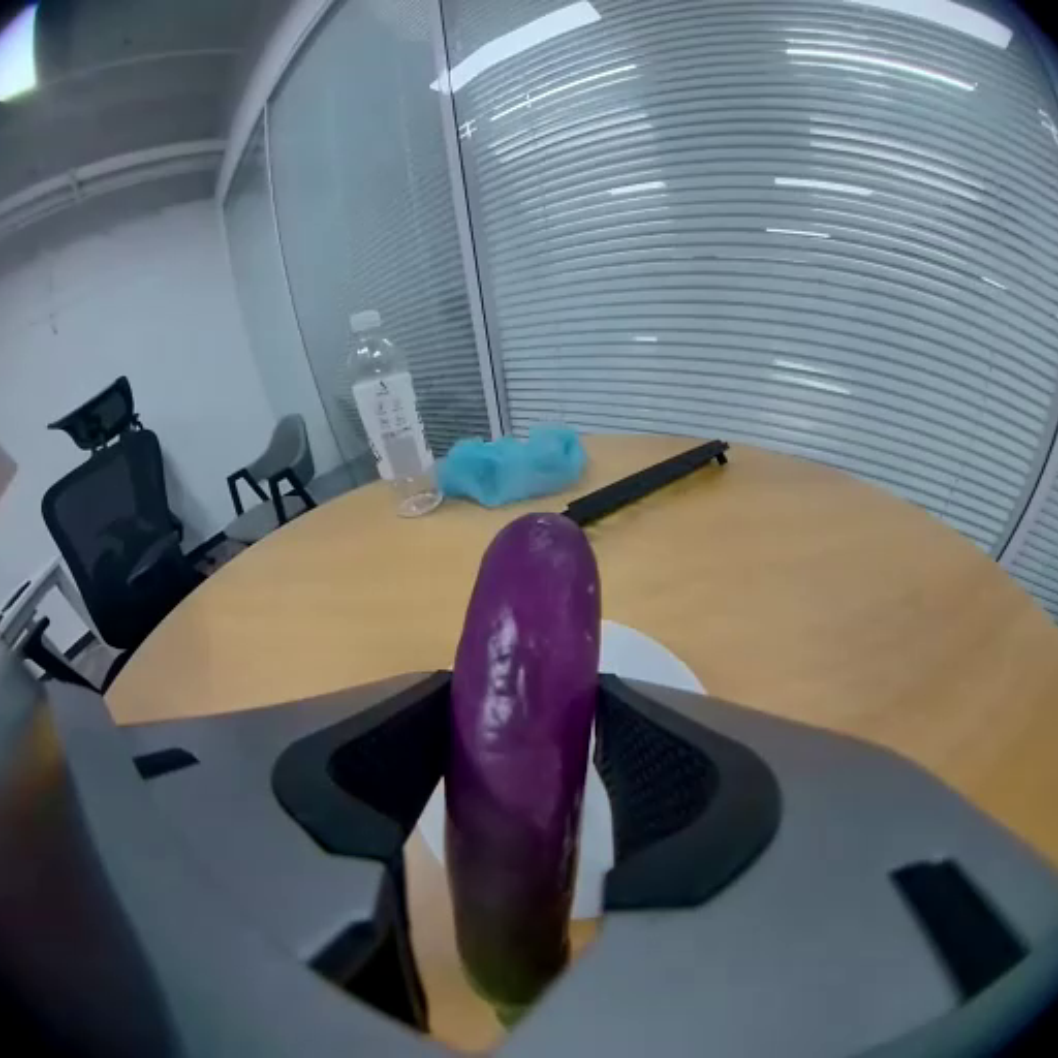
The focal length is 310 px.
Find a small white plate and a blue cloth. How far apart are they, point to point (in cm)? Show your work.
Small white plate: pixel (672, 672), depth ≈ 16.4 cm
Blue cloth: pixel (509, 465), depth ≈ 37.8 cm
Gap in the image plane ≈ 19.2 cm
Depth gap = 37.8 − 16.4 = 21.4 cm
Distance = √(gap in the image plane² + depth gap²) = √(19.2² + 21.4²) = 28.8 cm
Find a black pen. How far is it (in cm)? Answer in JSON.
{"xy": [649, 478], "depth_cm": 33.2}
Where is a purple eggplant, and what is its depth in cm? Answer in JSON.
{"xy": [525, 724], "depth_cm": 7.4}
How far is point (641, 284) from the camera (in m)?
0.432
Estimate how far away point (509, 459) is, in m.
0.383
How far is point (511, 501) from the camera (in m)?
0.375
